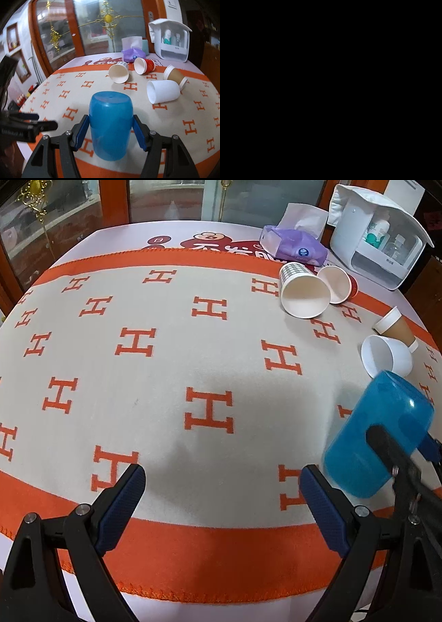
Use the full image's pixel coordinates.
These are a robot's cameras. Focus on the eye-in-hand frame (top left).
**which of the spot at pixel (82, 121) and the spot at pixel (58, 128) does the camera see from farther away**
The spot at pixel (58, 128)

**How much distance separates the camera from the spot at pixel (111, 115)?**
9.3 cm

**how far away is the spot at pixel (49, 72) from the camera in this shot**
107.7 cm

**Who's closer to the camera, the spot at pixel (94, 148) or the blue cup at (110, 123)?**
The blue cup at (110, 123)

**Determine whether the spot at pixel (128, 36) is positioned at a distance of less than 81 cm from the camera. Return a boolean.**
True

